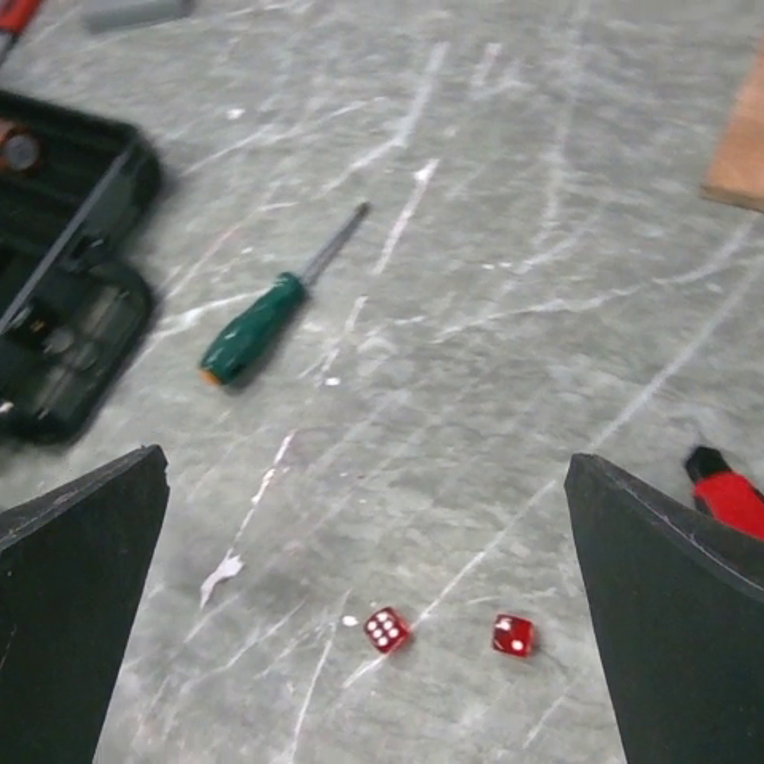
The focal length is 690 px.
> Say whether the red die near (510, 640) is left of the gripper.
a. No
b. Yes
a
> Where's the green-handled screwdriver near (249, 335) relative to the claw, left or right?
a. right
b. left
b
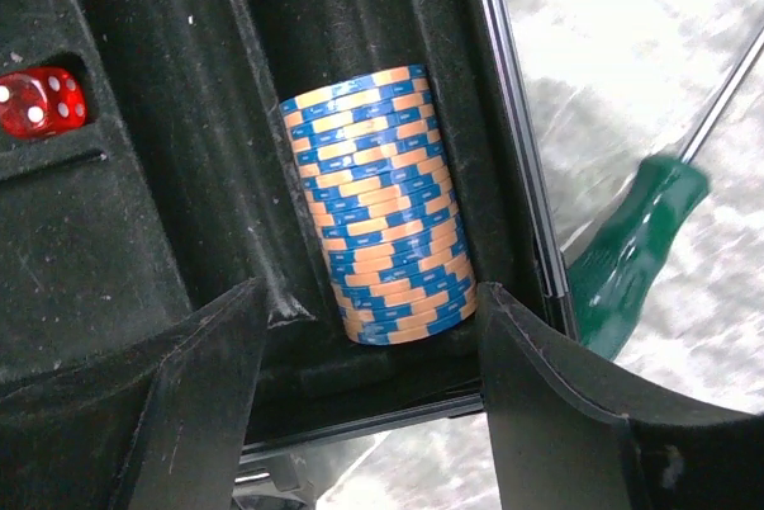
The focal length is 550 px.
> Say whether the green-handled screwdriver near (615, 269) is left of the gripper.
a. Yes
b. No
b
> Where's the red dice near (37, 95) relative to the claw, left or right?
a. left
b. right
a
